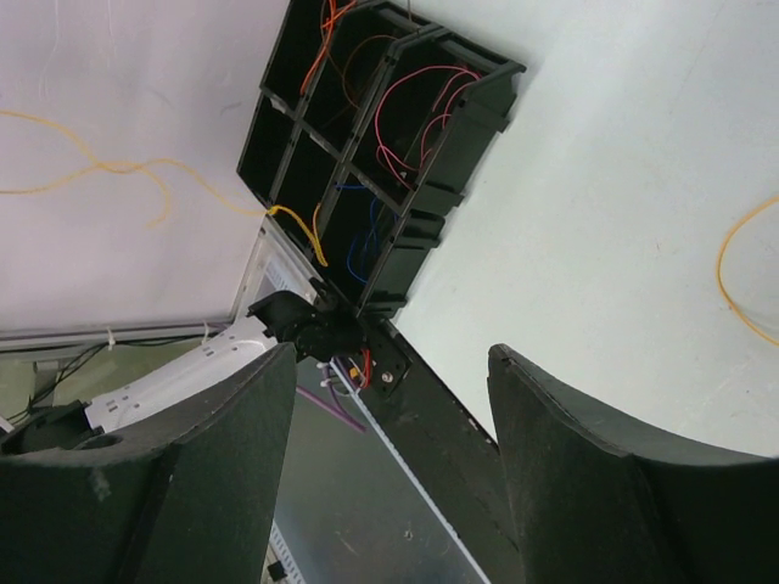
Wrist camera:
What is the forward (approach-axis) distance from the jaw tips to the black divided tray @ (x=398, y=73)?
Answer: Roughly 0.419 m.
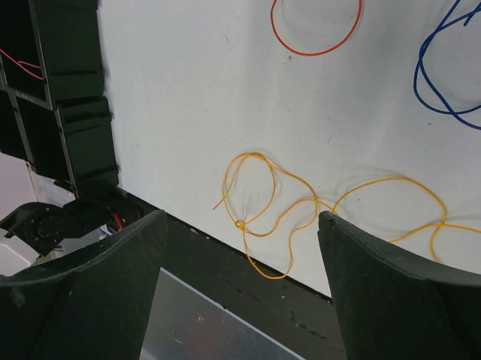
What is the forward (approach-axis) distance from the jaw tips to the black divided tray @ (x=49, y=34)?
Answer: Roughly 0.254 m.
